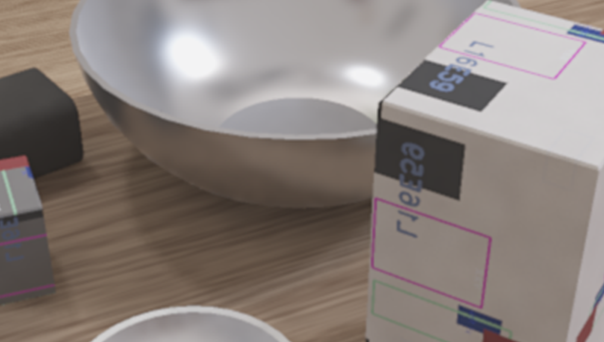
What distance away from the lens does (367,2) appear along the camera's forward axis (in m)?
0.596

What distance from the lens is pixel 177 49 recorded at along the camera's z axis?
1.896ft

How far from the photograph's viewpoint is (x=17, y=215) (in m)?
0.438

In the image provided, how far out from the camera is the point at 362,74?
58.9cm

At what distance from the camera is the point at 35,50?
1924mm

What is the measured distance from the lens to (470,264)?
0.343 m

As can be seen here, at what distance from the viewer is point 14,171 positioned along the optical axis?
46.0cm

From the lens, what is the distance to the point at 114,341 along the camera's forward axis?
41.8 centimetres
